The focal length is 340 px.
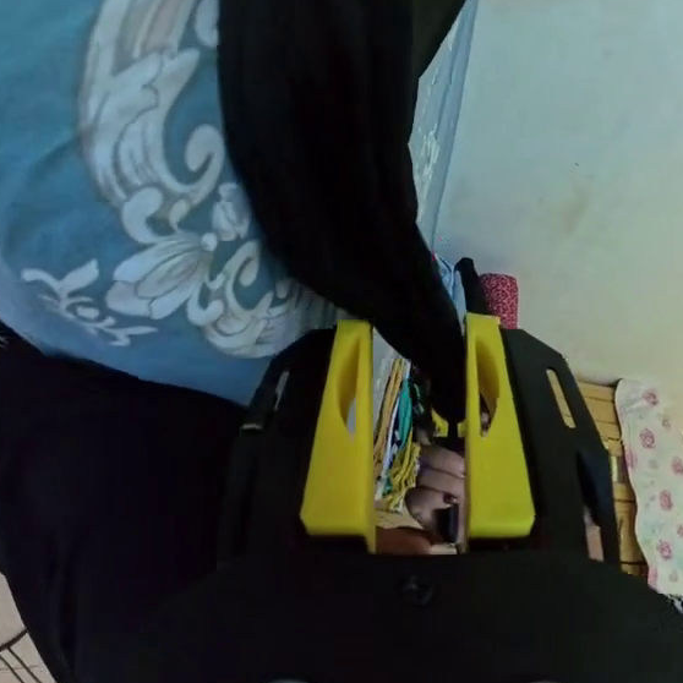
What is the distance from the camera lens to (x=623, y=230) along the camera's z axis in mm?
946

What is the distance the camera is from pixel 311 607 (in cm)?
4.8

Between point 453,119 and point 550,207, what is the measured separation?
0.51 metres

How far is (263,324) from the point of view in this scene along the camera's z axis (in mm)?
165

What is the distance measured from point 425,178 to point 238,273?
26.10 inches

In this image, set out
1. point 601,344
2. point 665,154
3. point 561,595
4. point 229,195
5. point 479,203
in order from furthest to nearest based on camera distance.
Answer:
point 601,344, point 479,203, point 665,154, point 229,195, point 561,595

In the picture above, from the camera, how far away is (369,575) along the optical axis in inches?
1.99

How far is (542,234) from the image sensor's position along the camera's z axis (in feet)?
3.68

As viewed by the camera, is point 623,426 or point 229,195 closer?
point 229,195

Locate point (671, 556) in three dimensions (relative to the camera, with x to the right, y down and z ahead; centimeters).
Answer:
(179.1, 130.0, 111.7)

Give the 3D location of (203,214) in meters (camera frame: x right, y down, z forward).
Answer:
(-0.048, -0.042, 0.110)

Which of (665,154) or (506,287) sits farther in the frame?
(506,287)

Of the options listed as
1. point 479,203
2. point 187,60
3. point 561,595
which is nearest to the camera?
point 561,595

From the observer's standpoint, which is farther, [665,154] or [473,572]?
[665,154]

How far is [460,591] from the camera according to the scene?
45 millimetres

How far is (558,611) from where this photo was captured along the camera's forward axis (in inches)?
1.49

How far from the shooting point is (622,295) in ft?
3.89

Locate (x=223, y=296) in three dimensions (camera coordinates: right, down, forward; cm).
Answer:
(-4.8, -1.7, 13.6)

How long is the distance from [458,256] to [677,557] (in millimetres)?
2181

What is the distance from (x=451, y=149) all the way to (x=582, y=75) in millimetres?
471

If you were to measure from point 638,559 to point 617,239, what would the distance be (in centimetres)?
184.7

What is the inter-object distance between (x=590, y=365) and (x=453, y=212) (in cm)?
132.6

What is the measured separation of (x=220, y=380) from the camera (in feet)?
0.57
